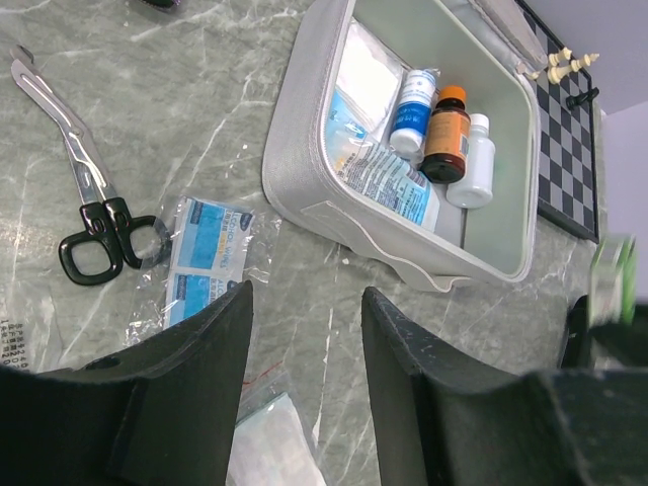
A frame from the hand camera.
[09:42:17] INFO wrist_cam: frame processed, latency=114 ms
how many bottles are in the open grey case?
there are three bottles in the case.
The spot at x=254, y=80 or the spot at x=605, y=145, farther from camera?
The spot at x=605, y=145.
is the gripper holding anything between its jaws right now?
no, there's nothing between its jaws.
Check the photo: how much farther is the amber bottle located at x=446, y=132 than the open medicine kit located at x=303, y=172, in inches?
Around 5.0 inches.
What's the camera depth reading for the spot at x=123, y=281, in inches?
Around 9.6 inches.
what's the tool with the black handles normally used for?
cutting things
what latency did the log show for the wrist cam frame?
114 ms
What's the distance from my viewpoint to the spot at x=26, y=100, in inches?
Around 8.9 inches.
